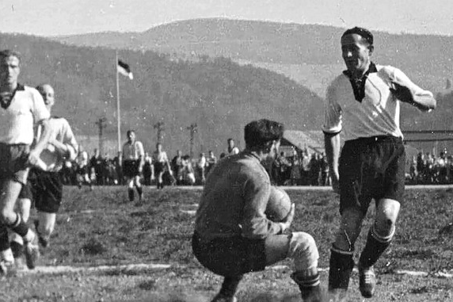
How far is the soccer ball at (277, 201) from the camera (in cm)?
764.8
